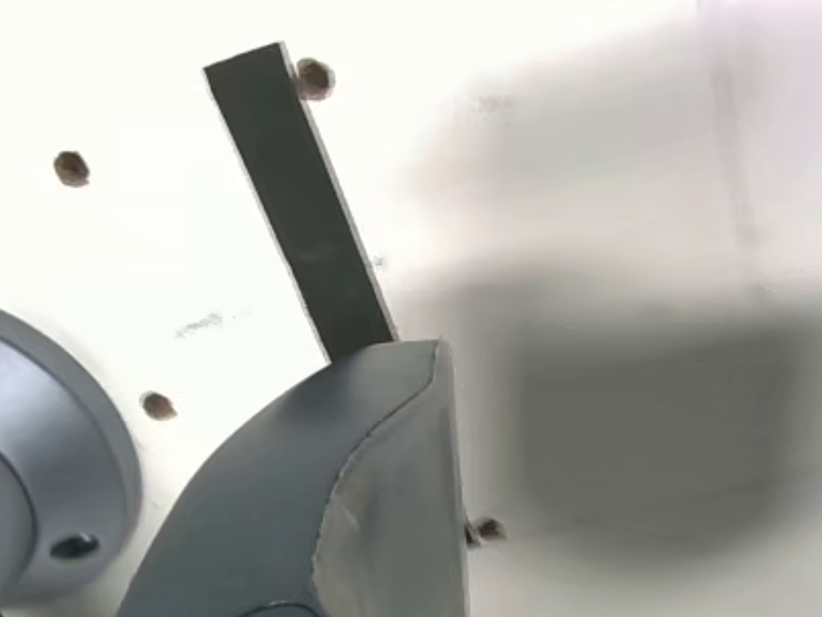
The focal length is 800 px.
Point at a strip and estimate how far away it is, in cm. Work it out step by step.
Location: (297, 197)
Opposite edges: (267, 217), (338, 186)
Span in the image = √((338 - 267)² + (217 - 186)²) = 77 px
Real span ≈ 2.0 cm
Depth = focal length × real span / span in the image = 800 × 2.0 / 77 = 20.8 cm
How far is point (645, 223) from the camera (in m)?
0.20
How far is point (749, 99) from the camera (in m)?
0.18
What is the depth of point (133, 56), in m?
0.18
